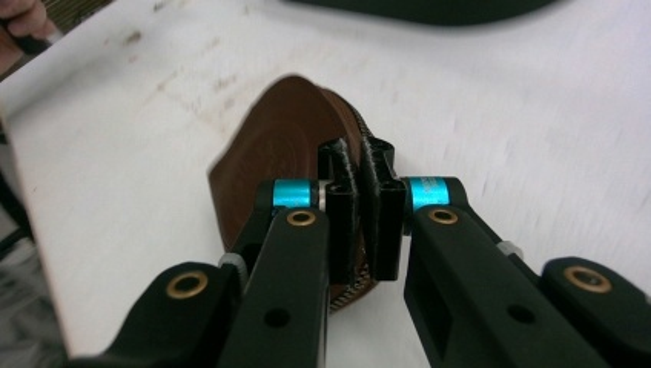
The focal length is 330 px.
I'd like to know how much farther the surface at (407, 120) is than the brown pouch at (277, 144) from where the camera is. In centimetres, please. 3.9 cm.
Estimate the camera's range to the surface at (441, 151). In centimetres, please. 17.2 cm.
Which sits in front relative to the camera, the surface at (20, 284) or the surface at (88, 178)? The surface at (88, 178).
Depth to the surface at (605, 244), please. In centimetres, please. 12.6 cm.
